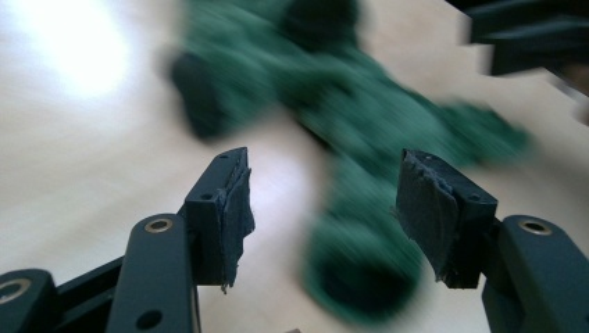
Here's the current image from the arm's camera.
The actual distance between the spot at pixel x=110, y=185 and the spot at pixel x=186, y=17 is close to one hundred sixty-one millimetres.
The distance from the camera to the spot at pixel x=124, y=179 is one hundred forty-nine millimetres.
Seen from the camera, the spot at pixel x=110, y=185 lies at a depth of one hundred forty-five millimetres.
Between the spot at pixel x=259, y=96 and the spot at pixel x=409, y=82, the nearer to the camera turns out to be the spot at pixel x=259, y=96.
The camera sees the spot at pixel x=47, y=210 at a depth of one hundred thirty-one millimetres.
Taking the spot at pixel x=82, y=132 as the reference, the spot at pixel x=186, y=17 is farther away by eighty-four millimetres.
